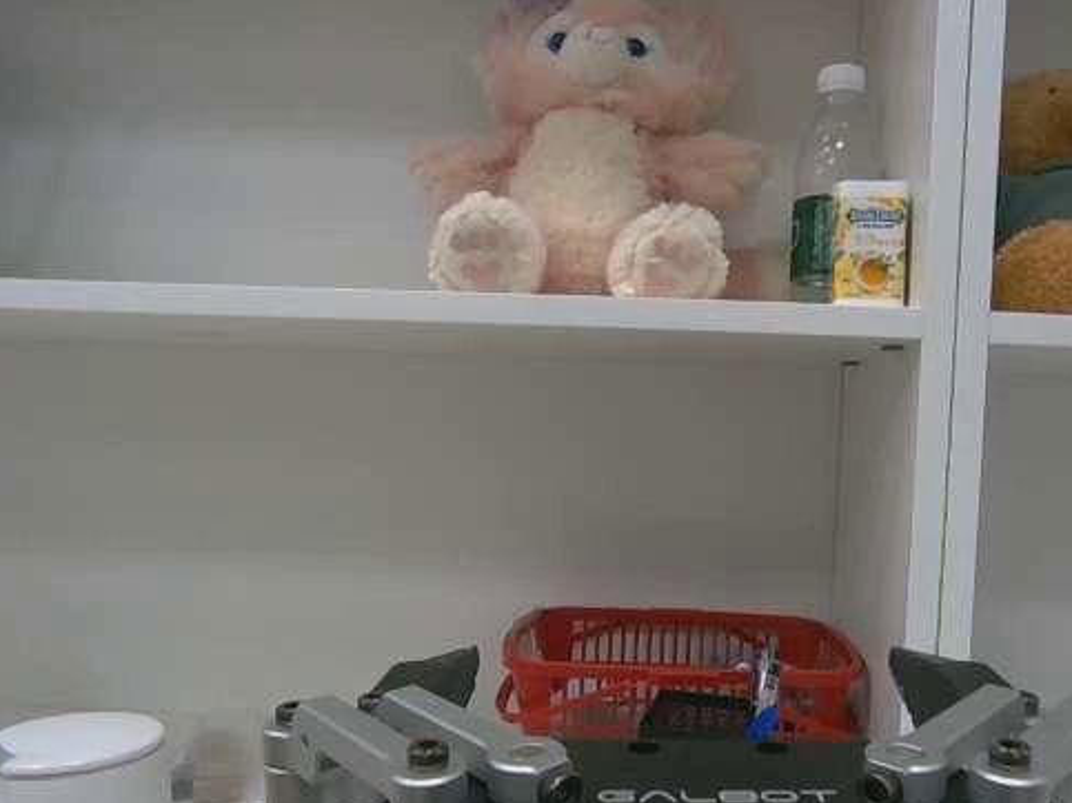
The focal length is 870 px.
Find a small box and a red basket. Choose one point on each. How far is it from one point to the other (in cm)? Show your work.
Small box: pixel (873, 209), depth ~ 52.3 cm
Red basket: pixel (589, 668), depth ~ 56.2 cm
Gap across the image ~ 33.5 cm
Depth gap = 56.2 - 52.3 = 3.9 cm
Straight-line distance = sqrt(gap across the image**2 + depth gap**2) = sqrt(33.5**2 + 3.9**2) = 33.7 cm
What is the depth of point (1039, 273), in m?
0.504
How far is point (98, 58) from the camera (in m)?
0.745
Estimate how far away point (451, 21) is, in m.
0.730
